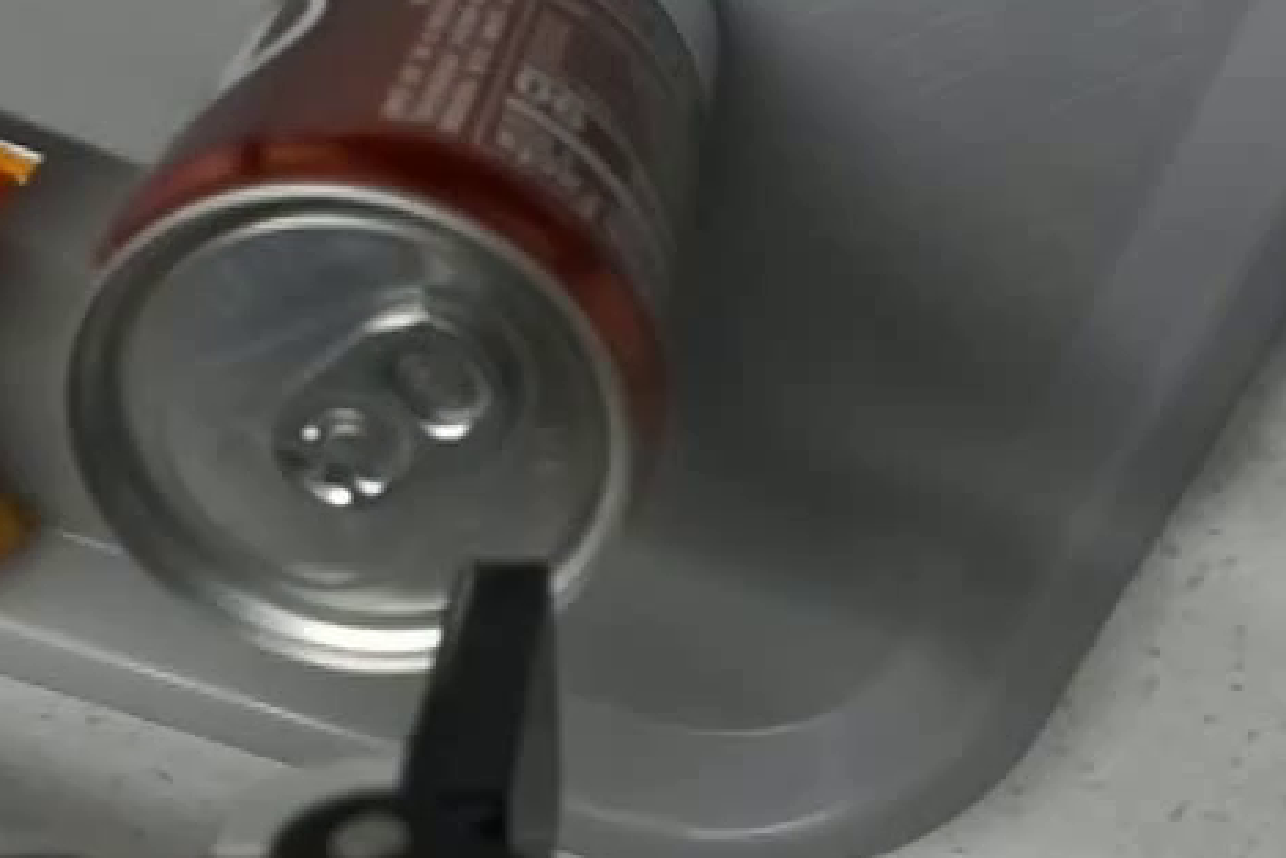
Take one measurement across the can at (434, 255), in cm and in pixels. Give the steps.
Physical size ≈ 5.2 cm
Opposite edges: (203, 105), (663, 404)
Size in the image = √((663 - 203)² + (404 - 105)²) = 549 px
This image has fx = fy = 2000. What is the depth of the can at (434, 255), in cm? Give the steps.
Depth = focal length · physical size / size in the image = 2000 · 5.2 / 549 = 18.9 cm
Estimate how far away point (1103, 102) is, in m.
0.275
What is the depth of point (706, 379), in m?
0.304
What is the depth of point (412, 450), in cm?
18.8
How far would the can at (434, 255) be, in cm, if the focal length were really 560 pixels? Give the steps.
Depth = focal length · physical size / size in the image = 560 · 5.2 / 549 = 5.3 cm
